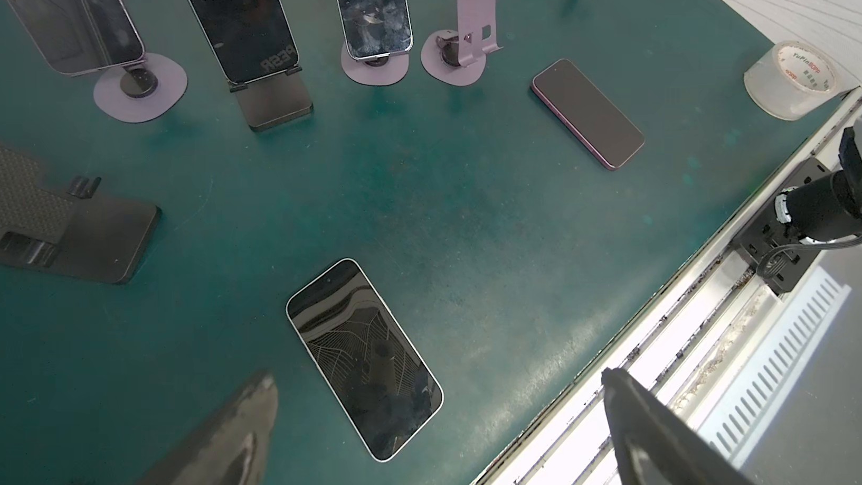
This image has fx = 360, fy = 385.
For the lilac stand at (362, 73) to reach the phone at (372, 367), which vertical direction in the image does it need to move?
Down.

The gripper stays where it is. In which sideways direction in the picture should the lilac stand at (362, 73) be moved to line up with it?
Right.

How should the gripper move sideways to line up with the phone: to the left or to the right?
Left.

